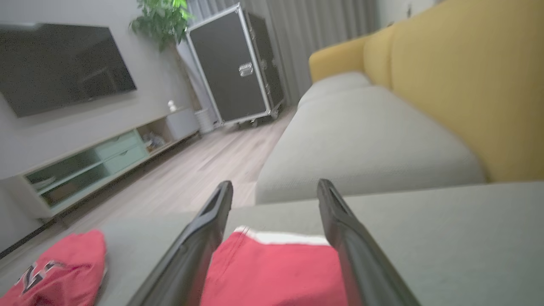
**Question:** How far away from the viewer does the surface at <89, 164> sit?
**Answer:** 187.4 centimeters.

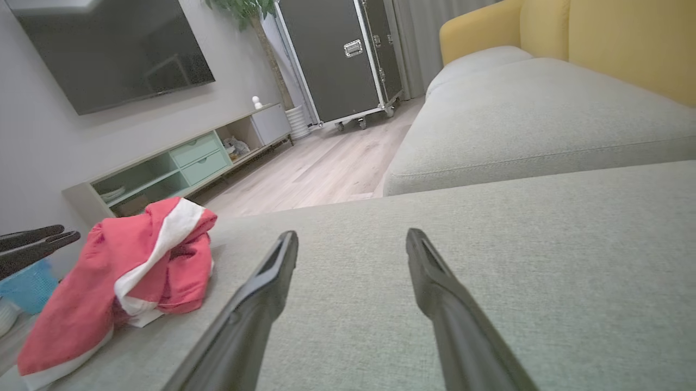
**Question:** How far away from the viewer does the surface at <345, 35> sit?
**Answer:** 222.1 centimeters.

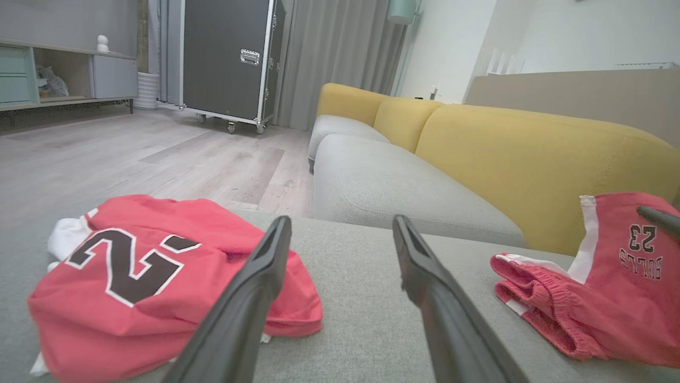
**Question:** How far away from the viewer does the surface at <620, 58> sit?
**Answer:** 106.8 centimeters.

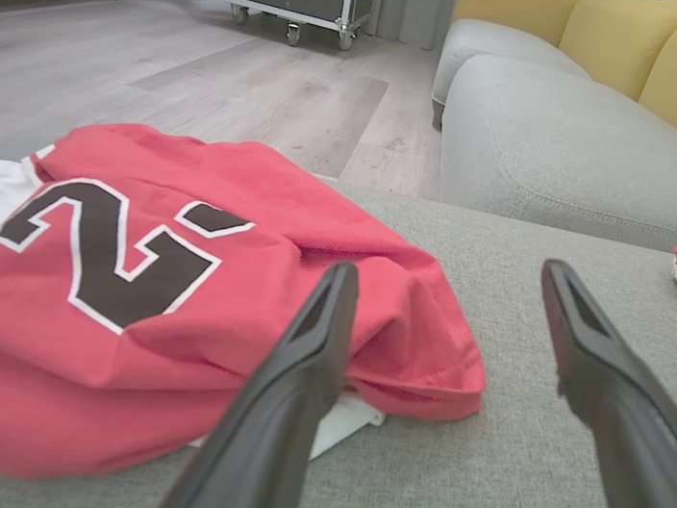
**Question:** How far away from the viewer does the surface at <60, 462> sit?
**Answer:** 15.6 centimeters.

